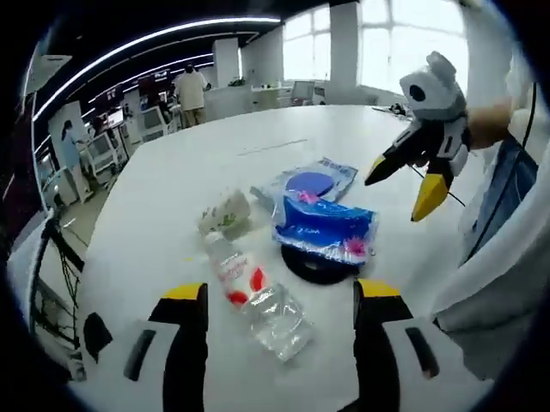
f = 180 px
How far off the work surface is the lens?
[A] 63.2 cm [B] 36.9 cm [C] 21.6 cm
[C] 21.6 cm
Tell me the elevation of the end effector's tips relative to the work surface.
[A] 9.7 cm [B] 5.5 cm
[A] 9.7 cm
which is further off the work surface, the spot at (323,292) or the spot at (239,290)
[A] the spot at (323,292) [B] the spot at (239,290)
[B] the spot at (239,290)
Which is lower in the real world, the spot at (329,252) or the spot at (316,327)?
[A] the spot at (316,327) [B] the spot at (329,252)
[A] the spot at (316,327)
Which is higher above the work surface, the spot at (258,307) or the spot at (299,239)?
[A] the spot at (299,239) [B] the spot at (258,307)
[B] the spot at (258,307)
